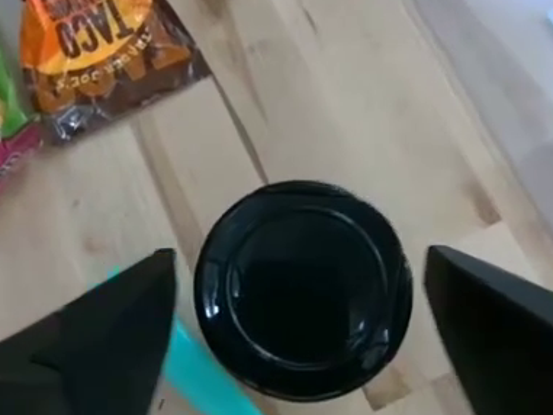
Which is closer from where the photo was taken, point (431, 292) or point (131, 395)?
point (131, 395)

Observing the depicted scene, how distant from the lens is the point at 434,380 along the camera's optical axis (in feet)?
0.623

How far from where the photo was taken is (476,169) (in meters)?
0.212

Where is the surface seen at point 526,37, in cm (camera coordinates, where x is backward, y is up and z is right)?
(-22.9, 8.3, 12.2)

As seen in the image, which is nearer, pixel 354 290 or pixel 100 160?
pixel 354 290

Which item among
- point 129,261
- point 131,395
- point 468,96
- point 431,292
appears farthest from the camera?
point 468,96

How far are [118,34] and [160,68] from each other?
0.085 feet

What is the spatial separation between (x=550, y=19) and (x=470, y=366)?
207 mm

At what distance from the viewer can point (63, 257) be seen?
0.650ft

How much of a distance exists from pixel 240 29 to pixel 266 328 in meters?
0.173

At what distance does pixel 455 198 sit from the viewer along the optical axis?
20.9 centimetres

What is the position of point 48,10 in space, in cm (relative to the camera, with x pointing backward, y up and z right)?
(-20.9, 8.9, -10.4)

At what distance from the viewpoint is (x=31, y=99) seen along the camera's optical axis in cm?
21.2

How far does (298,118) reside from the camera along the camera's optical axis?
0.216 m

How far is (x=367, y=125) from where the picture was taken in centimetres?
21.6

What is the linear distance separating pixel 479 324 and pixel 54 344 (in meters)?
0.076

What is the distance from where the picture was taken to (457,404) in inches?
7.41

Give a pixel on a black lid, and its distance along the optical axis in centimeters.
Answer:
[304, 288], 9.5 centimeters
